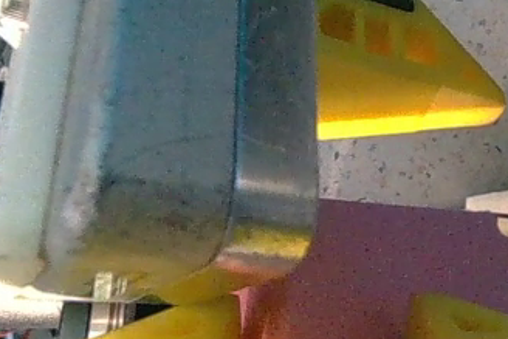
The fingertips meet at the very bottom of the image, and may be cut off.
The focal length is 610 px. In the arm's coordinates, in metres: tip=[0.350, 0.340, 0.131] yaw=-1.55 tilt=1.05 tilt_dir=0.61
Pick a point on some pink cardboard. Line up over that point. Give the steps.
Pink cardboard: at (439, 256)
Where the gripper would land: (325, 324)
Offset right in the image: about 0.010 m
Offset up in the image: about 0.010 m
Image right, in the arm's axes = (cos(yaw), sin(yaw)) = (cos(-1.55), sin(-1.55)) = (0.021, -1.000)
Image up, in the arm's axes = (-sin(yaw), cos(yaw)) = (1.000, 0.021)
Move = offset right * image right + offset up * image up = 0.010 * (0.021, -1.000) + 0.010 * (1.000, 0.021) = (0.010, -0.010) m
New position = tip + move = (0.350, 0.340) + (0.010, -0.010) = (0.360, 0.330) m
Distance to move = sqrt(0.010^2 + (-0.010)^2) = 0.014 m
Lined up before the move (within 0.02 m)? 0.014 < 0.02, so yes
